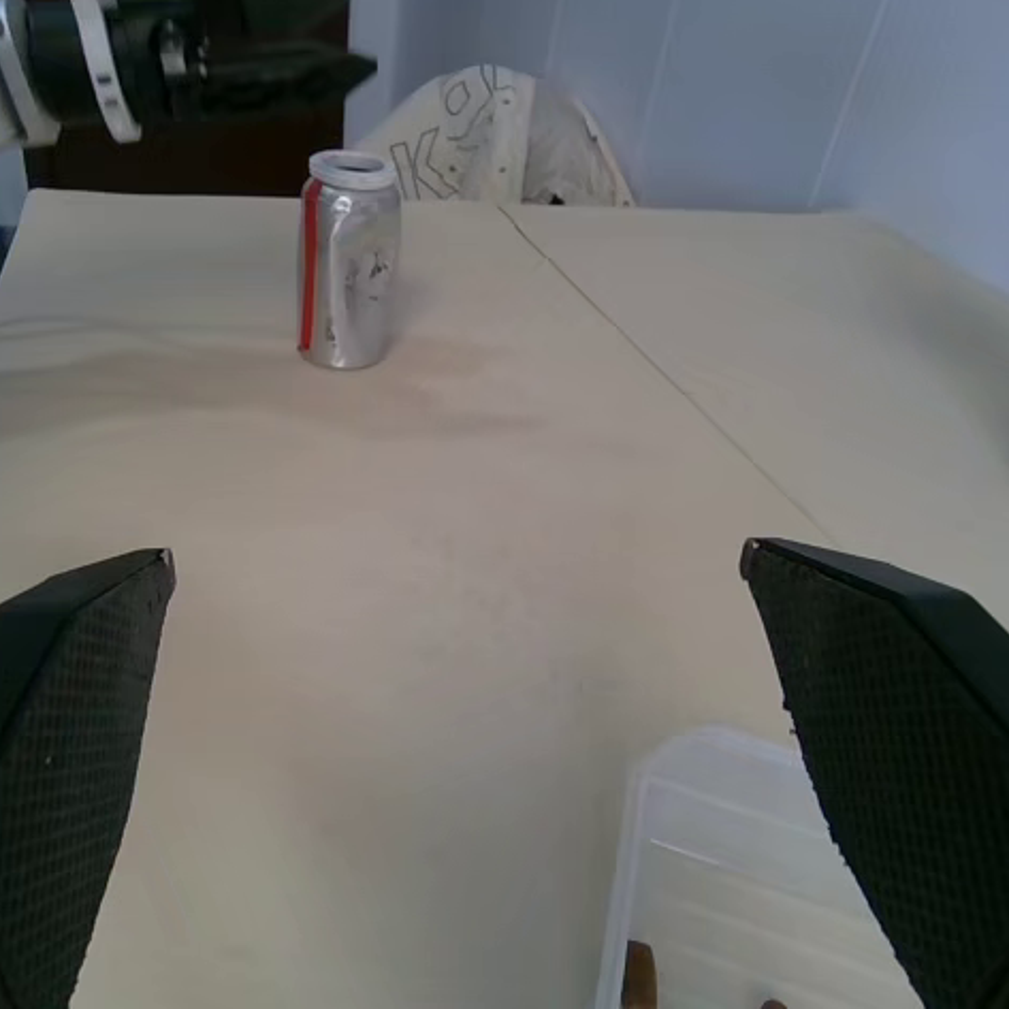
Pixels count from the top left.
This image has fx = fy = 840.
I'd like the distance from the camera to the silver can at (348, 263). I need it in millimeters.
425
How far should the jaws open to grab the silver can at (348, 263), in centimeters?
5.1
